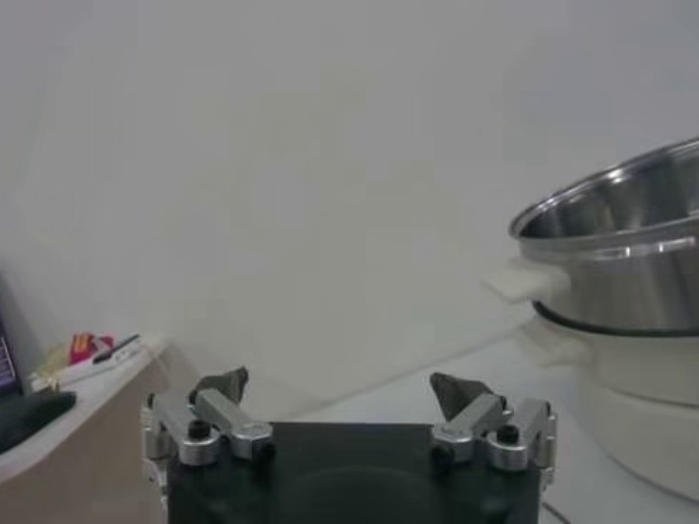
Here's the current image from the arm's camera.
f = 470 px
The spot at x=433, y=403 vs the spot at x=249, y=359: is the first one nearer the camera? Yes
What's the range from the camera to the spot at x=561, y=352? Round it. The spot at x=561, y=352 sits about 0.38 m away.
The spot at x=29, y=51 to the spot at x=116, y=386, how far? Round it. The distance is about 0.53 m.
How far into the scene is the spot at x=29, y=51, counting from the camera? Round it. Somewhere near 0.69 m.
Depth estimate for the spot at x=198, y=98, please. Round it. 0.69 m or so.
